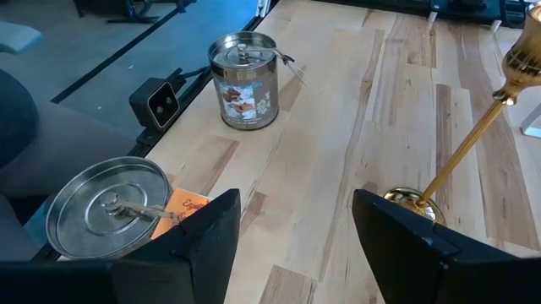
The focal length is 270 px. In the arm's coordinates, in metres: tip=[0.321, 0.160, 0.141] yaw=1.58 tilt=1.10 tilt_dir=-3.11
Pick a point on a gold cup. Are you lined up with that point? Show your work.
Gold cup: pixel (521, 62)
Where the gripper would land if lowered straight down: (297, 300)
Offset right in the image: about 0.108 m
Offset up in the image: about 0.059 m
Image right, in the arm's axes = (cos(yaw), sin(yaw)) = (cos(1.58), sin(1.58)) = (-0.009, 1.000)
Image up, in the arm's axes = (-sin(yaw), cos(yaw)) = (-1.000, -0.009)
Move = offset right * image right + offset up * image up = 0.108 * (-0.009, 1.000) + 0.059 * (-1.000, -0.009) = (-0.060, 0.107) m
New position = tip + move = (0.321, 0.160) + (-0.060, 0.107) = (0.261, 0.267) m
Length of the move = sqrt((-0.060)^2 + 0.107^2) = 0.123 m
Lined up (within 0.02 m)? 0.123 >= 0.02, so no
